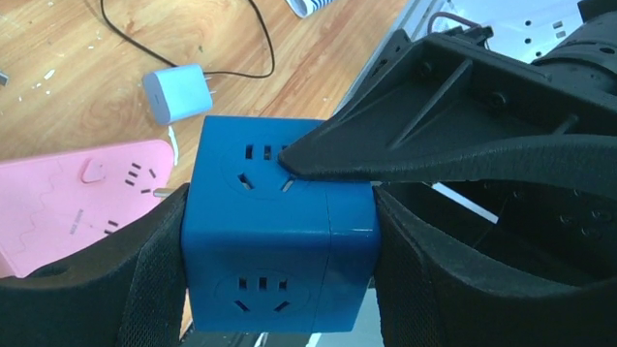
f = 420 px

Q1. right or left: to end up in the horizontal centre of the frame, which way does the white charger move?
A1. right

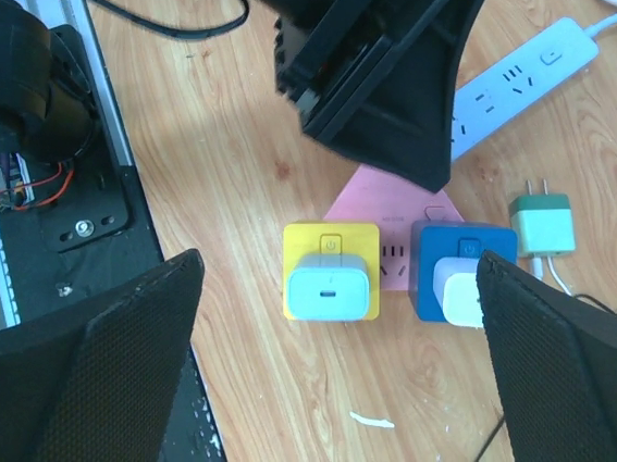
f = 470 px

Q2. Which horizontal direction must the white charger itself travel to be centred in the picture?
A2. left

